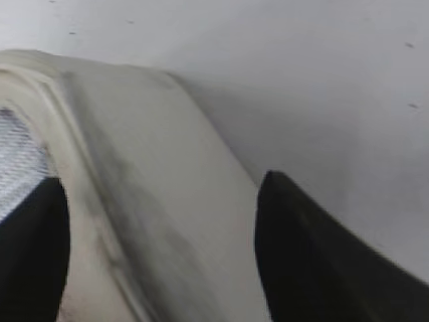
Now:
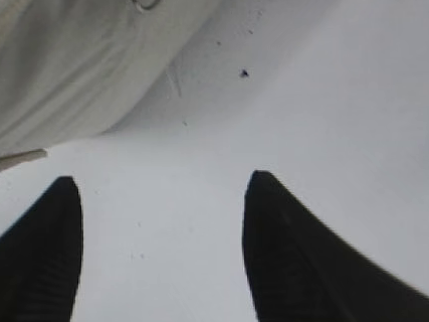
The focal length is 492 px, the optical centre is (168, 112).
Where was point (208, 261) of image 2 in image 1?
out of view
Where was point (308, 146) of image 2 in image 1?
out of view
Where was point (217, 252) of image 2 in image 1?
out of view
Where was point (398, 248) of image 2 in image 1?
out of view
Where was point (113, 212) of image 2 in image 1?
out of view
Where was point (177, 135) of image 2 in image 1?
out of view
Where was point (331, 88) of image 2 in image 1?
out of view
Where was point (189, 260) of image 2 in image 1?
out of view
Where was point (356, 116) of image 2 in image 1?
out of view
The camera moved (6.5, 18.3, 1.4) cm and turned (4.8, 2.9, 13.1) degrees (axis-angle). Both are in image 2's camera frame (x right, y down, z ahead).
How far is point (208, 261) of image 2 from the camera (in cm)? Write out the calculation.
Match in image 1: out of view, so can't triangulate
Depth ≈ 24.6 cm
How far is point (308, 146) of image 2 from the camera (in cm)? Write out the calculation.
Match in image 1: out of view, so can't triangulate
Depth ≈ 23.0 cm
